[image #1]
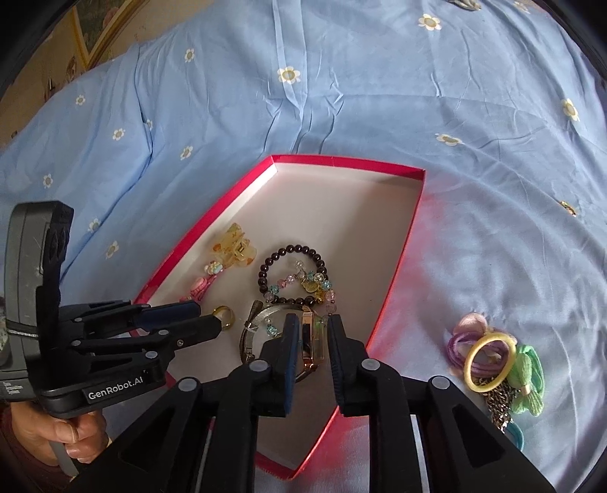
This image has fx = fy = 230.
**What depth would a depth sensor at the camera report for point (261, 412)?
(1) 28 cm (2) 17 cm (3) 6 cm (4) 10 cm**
3

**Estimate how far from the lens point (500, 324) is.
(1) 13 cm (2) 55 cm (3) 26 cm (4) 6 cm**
1

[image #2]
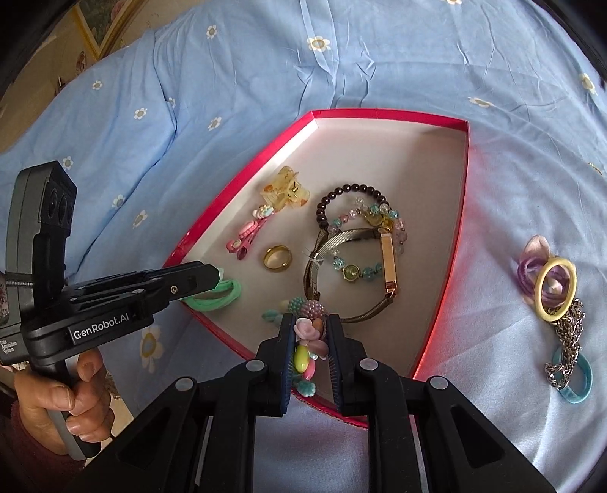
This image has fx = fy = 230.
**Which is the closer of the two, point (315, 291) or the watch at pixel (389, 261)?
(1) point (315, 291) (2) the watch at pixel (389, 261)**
2

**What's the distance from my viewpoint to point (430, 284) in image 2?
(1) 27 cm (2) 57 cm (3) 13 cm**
3

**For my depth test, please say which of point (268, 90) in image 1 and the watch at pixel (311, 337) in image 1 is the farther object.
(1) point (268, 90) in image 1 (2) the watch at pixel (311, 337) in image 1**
1

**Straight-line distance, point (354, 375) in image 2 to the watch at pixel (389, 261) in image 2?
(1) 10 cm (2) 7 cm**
2

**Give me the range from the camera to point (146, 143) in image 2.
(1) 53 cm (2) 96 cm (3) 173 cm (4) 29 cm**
1

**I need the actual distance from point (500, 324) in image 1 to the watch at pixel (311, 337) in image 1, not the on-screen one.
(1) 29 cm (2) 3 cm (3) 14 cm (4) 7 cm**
3

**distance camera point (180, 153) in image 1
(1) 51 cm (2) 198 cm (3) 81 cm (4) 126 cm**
1

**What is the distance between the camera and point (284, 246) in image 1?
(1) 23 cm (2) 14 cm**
1

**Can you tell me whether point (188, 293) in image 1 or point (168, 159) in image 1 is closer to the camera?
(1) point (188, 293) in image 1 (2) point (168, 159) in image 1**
1

